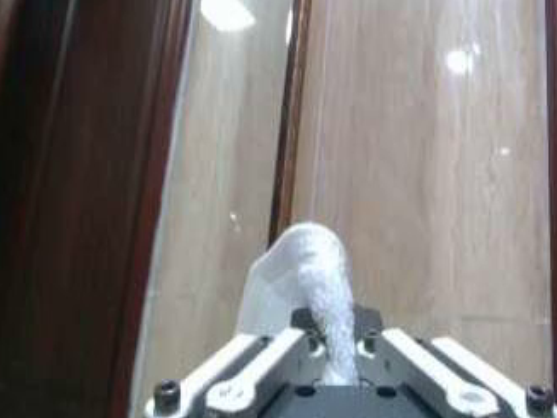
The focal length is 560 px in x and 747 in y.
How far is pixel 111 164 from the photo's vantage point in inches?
55.48

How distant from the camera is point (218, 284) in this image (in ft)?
3.45

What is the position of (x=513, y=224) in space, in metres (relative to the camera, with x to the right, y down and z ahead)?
(0.345, 0.016, 0.802)

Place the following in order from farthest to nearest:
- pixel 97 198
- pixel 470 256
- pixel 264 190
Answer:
pixel 97 198, pixel 264 190, pixel 470 256

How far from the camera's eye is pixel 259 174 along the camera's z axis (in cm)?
106.2

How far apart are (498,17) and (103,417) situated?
97.3 cm

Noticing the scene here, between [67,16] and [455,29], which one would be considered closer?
[455,29]

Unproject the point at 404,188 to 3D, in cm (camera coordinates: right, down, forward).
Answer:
(20.6, -2.6, 90.2)

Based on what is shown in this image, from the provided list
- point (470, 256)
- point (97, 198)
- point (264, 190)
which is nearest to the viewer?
point (470, 256)

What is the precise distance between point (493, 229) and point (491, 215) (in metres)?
0.02

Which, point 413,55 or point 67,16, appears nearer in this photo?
point 413,55

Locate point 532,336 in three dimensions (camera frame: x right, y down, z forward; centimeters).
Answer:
(34.7, 13.0, 75.7)

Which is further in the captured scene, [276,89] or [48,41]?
[48,41]

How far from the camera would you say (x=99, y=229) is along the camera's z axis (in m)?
1.38

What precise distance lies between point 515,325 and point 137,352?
0.69 m

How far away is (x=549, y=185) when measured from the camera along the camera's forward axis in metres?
0.76

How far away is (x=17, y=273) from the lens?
1.51 metres

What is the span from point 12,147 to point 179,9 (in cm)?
64.9

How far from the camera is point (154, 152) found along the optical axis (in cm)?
122.1

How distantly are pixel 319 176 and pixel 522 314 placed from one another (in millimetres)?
377

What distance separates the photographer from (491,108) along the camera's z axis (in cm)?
85.6

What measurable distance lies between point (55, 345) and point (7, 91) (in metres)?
0.59

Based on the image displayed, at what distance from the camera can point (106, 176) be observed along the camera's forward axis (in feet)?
4.62
